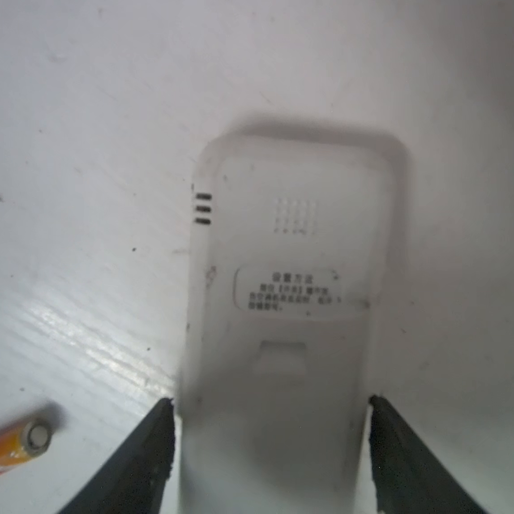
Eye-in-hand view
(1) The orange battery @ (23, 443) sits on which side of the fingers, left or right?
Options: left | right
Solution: left
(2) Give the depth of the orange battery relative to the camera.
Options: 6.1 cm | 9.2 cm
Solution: 9.2 cm
